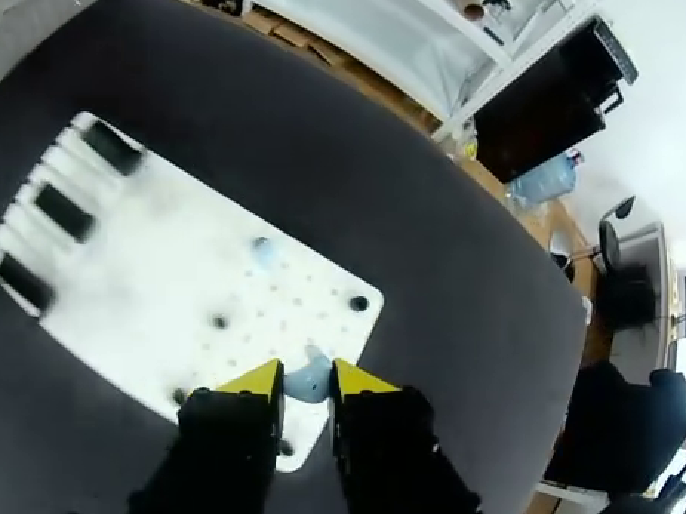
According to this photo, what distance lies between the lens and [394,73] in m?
1.193

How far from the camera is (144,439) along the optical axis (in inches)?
6.29

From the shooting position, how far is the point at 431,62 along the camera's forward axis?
1315 millimetres

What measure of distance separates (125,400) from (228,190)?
175mm

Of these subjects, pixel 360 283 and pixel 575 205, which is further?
pixel 575 205

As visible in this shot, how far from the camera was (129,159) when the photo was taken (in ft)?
0.568

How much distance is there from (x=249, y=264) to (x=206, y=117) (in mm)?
131

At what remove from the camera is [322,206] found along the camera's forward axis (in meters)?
0.248

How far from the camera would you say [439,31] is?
4.252 feet

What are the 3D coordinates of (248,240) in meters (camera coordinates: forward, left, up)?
(0.215, 0.067, 0.011)

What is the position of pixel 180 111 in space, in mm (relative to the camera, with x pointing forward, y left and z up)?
(216, 134, 122)

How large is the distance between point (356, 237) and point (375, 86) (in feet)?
4.345

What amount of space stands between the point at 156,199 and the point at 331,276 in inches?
5.59

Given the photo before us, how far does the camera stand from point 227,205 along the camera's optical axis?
214 millimetres

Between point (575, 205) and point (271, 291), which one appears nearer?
point (271, 291)

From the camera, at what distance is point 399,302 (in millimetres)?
258

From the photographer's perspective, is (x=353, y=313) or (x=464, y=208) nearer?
(x=353, y=313)

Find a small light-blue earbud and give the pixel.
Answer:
(307, 382)
